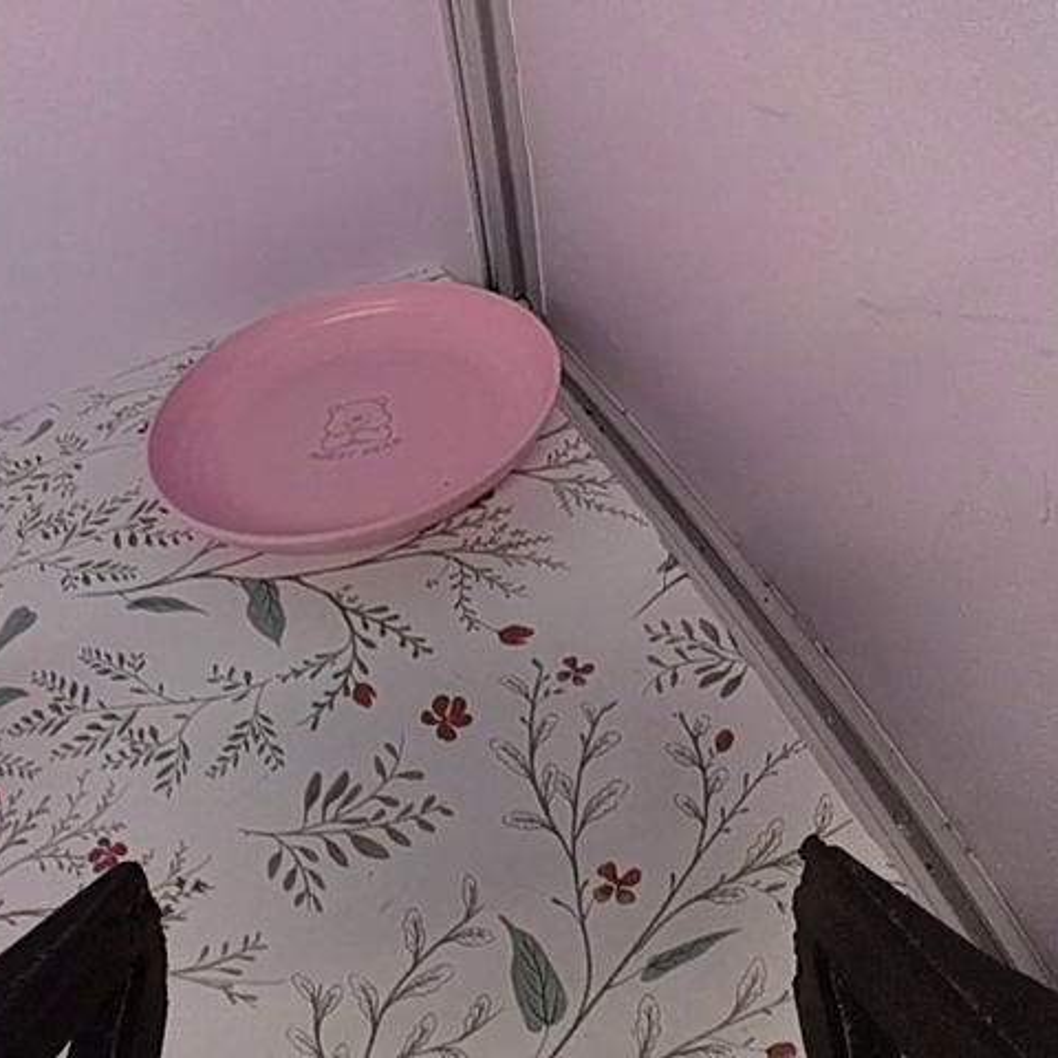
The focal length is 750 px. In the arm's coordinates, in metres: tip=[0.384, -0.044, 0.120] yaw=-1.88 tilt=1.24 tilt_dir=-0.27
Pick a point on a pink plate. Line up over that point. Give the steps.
Pink plate: at (349, 419)
Spot straight below the gripper: (532, 1019)
Offset right in the picture ≈ -0.070 m
Offset up in the picture ≈ 0.263 m
Picture right, in the arm's axes = (cos(yaw), sin(yaw)) = (cos(-1.88), sin(-1.88)) = (-0.304, -0.953)
Picture up, in the arm's axes = (-sin(yaw), cos(yaw)) = (0.953, -0.304)
Move = offset right × picture right + offset up × picture up = -0.070 × (-0.304, -0.953) + 0.263 × (0.953, -0.304) = (0.272, -0.013) m
Goal = tip + move = (0.384, -0.044) + (0.272, -0.013) = (0.656, -0.057) m
Distance to move = √(0.272² + (-0.013)²) = 0.272 m
Already lined up (within 0.02 m)? 0.272 ≥ 0.02, so no
